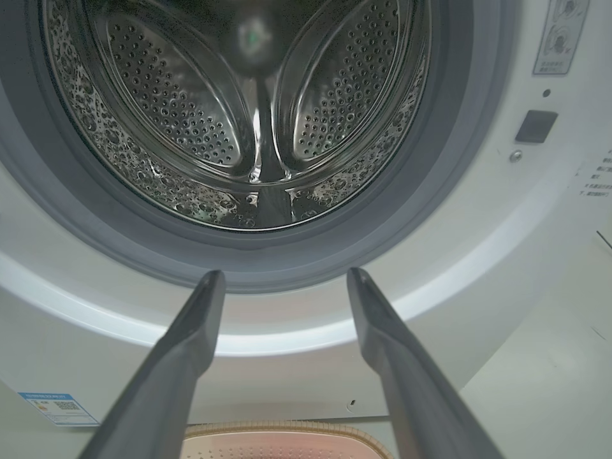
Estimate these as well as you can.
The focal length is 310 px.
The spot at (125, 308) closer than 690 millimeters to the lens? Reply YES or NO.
YES
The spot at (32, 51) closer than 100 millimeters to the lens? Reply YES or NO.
NO
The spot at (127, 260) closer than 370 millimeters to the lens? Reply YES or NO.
YES
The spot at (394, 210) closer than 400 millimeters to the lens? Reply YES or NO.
YES
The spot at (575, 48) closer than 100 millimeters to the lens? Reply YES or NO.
NO
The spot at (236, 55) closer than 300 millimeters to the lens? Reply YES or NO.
NO
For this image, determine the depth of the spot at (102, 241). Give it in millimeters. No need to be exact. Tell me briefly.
About 250 millimeters.
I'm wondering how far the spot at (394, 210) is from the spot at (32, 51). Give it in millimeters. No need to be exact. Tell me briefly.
That's roughly 292 millimeters.
